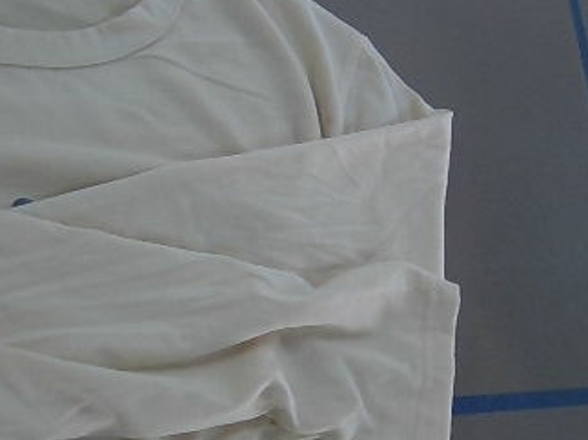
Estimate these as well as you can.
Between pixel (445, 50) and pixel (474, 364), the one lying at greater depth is pixel (445, 50).
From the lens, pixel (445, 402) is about 40 centimetres away.
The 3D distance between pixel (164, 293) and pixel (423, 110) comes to 21 centimetres.
